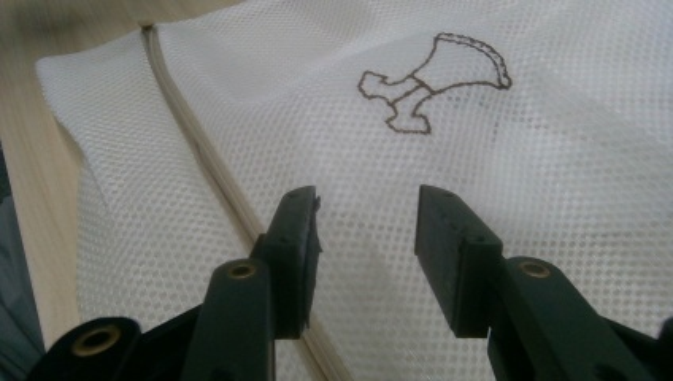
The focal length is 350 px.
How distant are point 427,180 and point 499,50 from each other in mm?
108

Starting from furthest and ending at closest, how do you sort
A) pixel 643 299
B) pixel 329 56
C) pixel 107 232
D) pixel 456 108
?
1. pixel 329 56
2. pixel 456 108
3. pixel 107 232
4. pixel 643 299

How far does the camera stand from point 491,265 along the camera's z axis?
0.228ft

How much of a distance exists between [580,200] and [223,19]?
0.274 m

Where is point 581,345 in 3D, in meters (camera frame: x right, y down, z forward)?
(0.035, 0.022, 0.048)

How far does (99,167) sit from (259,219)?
0.097 metres

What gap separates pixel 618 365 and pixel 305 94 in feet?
0.577

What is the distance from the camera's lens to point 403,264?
148 millimetres

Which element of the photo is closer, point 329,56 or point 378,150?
point 378,150

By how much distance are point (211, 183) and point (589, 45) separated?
0.756ft

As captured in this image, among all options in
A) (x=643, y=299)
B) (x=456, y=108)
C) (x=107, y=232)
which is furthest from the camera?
(x=456, y=108)

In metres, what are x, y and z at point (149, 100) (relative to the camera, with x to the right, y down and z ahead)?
(-0.116, -0.056, 0.213)

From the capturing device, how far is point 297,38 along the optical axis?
250 mm

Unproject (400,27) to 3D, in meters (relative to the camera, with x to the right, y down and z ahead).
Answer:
(0.044, -0.109, 0.232)

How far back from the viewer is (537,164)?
17.3cm

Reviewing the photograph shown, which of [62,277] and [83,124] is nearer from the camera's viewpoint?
[62,277]

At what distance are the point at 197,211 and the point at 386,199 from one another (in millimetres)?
91

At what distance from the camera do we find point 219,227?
16.3 cm

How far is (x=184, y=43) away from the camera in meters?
0.245

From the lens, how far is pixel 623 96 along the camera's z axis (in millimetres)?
181

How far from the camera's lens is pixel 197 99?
0.675 ft

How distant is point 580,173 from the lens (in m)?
0.167

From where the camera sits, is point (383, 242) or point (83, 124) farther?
point (83, 124)
